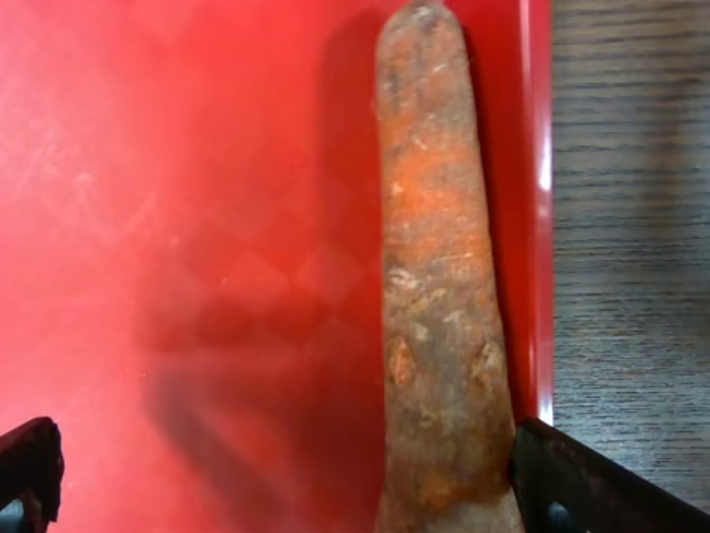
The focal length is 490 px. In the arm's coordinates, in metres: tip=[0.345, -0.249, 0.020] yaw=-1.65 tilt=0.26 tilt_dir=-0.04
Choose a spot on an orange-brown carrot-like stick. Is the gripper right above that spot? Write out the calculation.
Orange-brown carrot-like stick: pixel (449, 428)
Where the gripper would land: (286, 384)
Gap right in the image ≈ 0.033 m
Gap up in the image ≈ 0.003 m
Image right, in the arm's axes = (cos(yaw), sin(yaw)) = (cos(-1.65), sin(-1.65)) = (-0.079, -0.997)
Image up, in the arm's axes = (-sin(yaw), cos(yaw)) = (0.997, -0.079)
Move = gap right × image right + gap up × image up = 0.033 × (-0.079, -0.997) + 0.003 × (0.997, -0.079) = (0.000, -0.033) m
New position = tip + move = (0.345, -0.249) + (0.000, -0.033) = (0.345, -0.282) m
Length of the move = √(0.000² + (-0.033)²) = 0.033 m
Lined up (within 0.02 m)? 0.033 ≥ 0.02, so no
